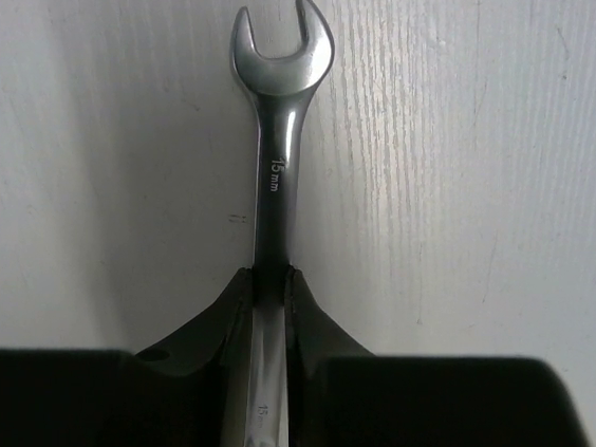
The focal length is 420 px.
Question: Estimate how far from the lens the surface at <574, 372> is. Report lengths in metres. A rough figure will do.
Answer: 0.16 m

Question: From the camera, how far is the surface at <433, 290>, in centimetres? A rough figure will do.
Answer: 15 cm

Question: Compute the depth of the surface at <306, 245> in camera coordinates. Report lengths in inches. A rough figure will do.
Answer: 6 in

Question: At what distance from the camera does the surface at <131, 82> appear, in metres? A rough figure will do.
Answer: 0.12 m

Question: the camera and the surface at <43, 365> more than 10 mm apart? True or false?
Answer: true

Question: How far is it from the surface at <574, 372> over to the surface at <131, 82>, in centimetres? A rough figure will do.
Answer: 19 cm

